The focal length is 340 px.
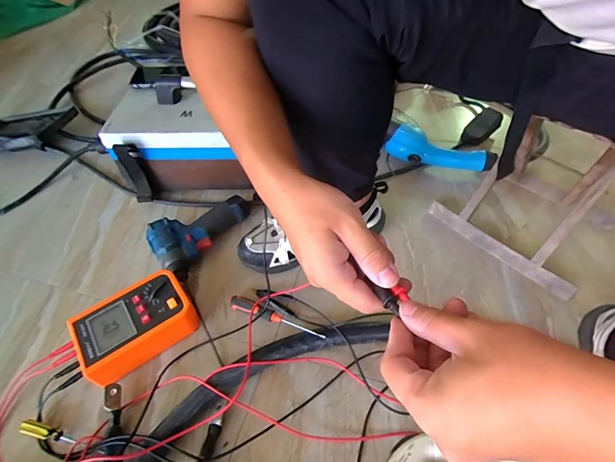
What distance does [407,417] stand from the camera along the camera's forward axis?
461 millimetres

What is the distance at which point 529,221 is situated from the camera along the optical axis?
0.68 metres

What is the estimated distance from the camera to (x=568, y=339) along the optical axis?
53.9 centimetres

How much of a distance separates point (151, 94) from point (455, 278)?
71.2 cm

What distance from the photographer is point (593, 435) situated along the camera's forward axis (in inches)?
5.67

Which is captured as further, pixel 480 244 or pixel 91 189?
pixel 91 189

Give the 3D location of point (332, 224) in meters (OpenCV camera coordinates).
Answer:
(0.019, -0.005, 0.262)

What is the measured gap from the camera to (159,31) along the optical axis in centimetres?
128.0

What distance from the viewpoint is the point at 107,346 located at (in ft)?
1.58

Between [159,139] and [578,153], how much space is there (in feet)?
2.97

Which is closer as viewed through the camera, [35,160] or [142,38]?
[35,160]

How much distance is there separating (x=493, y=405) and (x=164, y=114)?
714 mm

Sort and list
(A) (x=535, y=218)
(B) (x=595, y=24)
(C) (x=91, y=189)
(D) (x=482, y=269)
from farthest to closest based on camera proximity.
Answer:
1. (C) (x=91, y=189)
2. (A) (x=535, y=218)
3. (D) (x=482, y=269)
4. (B) (x=595, y=24)

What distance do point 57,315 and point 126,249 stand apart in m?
0.15

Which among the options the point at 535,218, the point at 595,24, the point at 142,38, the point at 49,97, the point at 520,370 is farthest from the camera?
the point at 142,38

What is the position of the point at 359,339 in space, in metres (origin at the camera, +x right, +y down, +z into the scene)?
(0.077, 0.160, 0.505)

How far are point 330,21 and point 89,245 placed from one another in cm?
64.6

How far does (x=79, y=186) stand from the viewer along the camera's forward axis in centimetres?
81.9

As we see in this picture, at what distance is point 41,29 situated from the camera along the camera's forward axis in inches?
61.49

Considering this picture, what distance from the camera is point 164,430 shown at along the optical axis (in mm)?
433

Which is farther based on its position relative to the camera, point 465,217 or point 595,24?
point 465,217

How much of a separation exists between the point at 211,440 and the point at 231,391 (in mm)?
61

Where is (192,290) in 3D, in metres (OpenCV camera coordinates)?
(-0.203, 0.105, 0.600)
